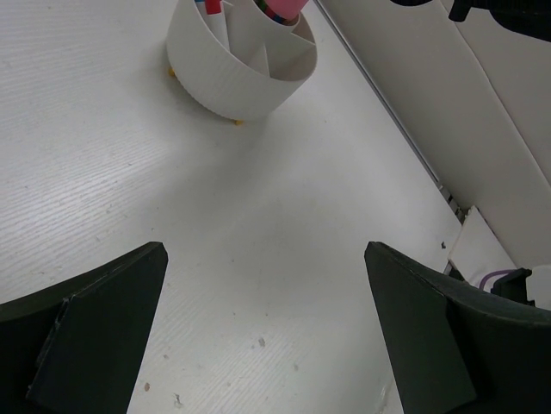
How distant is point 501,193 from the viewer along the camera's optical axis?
639mm

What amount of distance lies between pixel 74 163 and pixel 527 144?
0.68 meters

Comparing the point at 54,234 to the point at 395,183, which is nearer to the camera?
the point at 54,234

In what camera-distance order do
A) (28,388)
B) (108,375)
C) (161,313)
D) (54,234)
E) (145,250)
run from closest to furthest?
(28,388) < (108,375) < (145,250) < (54,234) < (161,313)

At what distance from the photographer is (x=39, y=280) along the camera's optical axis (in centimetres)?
24.0

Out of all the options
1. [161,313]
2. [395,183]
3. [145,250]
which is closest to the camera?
[145,250]

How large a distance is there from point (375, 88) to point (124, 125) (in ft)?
1.65

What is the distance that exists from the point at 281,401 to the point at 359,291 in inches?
6.46

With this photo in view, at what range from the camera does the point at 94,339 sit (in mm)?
93

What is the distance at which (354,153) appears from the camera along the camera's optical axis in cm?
51.5

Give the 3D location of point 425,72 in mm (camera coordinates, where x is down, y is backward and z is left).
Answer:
(-255, -614, -271)

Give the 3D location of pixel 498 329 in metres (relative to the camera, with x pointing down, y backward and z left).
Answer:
(0.022, -0.061, -0.041)

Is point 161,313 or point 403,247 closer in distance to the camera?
point 161,313

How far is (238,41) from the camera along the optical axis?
0.32 m

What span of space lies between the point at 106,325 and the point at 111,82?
11.63 inches

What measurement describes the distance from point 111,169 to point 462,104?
1.942 feet

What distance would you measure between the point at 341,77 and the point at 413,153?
195 mm

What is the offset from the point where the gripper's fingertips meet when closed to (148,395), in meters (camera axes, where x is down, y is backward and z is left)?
(0.124, -0.105, 0.093)

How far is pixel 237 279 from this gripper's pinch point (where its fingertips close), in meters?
0.19

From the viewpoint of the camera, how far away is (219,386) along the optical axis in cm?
28.6

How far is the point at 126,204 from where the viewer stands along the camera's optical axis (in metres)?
0.29

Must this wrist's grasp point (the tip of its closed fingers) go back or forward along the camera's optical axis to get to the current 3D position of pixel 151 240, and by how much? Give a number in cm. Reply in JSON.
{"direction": "forward", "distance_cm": 14.6}

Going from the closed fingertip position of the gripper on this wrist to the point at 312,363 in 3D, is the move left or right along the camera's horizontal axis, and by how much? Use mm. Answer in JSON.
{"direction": "right", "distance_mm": 41}

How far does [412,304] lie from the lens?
0.328 feet

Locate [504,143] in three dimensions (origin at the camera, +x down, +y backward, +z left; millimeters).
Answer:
(-122, -595, -405)

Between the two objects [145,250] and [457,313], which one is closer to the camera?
[457,313]

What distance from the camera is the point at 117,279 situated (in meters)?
0.11
